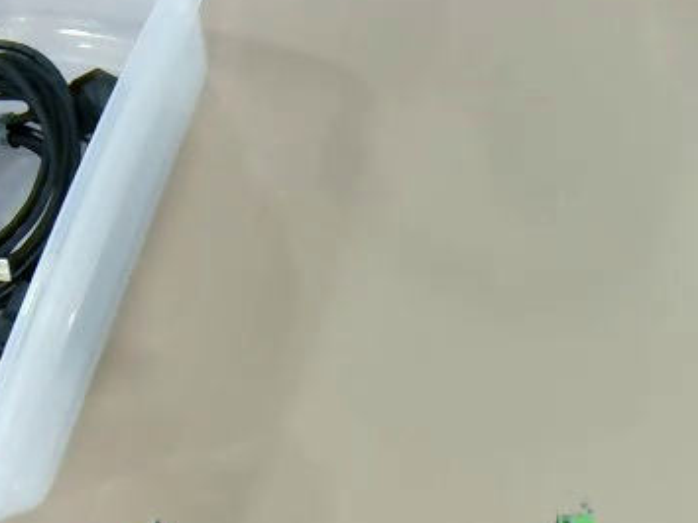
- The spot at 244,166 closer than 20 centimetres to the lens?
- No
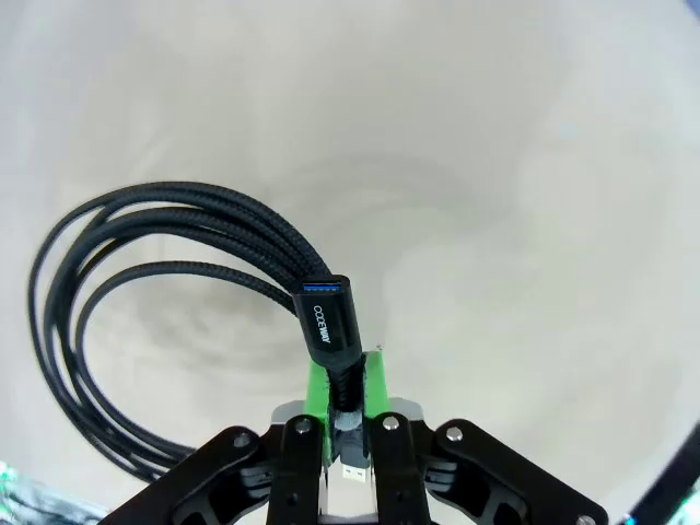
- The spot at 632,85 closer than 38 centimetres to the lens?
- Yes
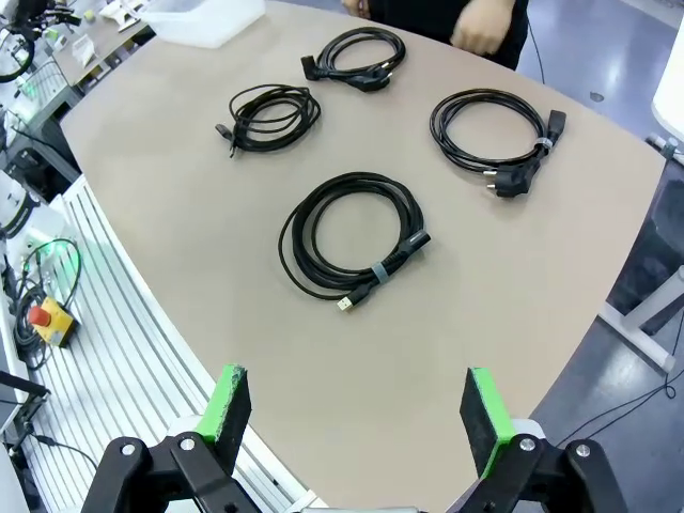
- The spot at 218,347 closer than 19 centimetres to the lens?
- No
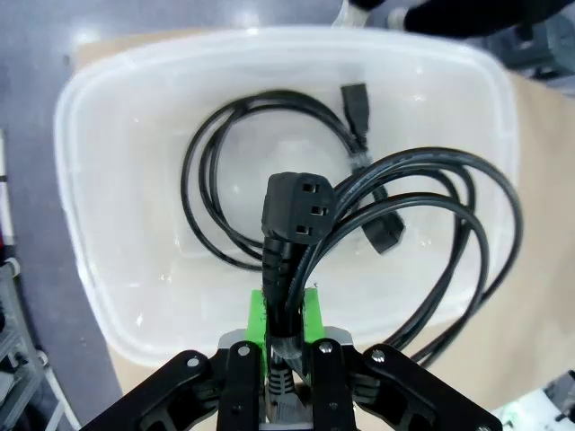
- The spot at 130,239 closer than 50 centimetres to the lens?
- Yes
